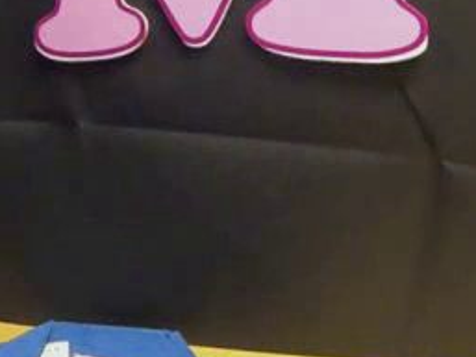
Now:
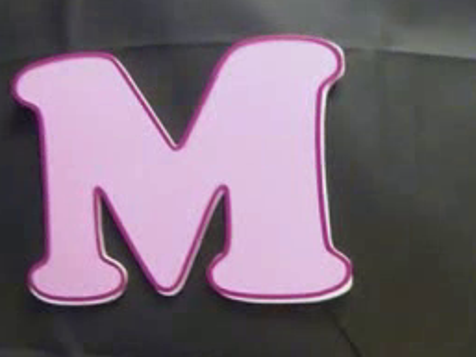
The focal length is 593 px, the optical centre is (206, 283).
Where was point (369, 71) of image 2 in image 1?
out of view
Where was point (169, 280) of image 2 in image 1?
[199, 29]
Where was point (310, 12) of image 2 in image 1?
out of view
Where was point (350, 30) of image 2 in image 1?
out of view
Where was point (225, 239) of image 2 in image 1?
out of view
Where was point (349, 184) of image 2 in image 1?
out of view
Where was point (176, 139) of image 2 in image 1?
out of view
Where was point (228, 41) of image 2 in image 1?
out of view
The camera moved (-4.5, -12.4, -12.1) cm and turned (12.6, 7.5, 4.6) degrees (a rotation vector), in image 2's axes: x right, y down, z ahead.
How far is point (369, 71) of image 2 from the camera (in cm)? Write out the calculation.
Same point in image 1: out of view, so can't triangulate
Depth ≈ 57.5 cm
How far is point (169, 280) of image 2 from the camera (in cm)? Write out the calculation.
Same point in image 1: (199, 29)
Lens distortion: too large to triangulate
Depth ≈ 61.7 cm
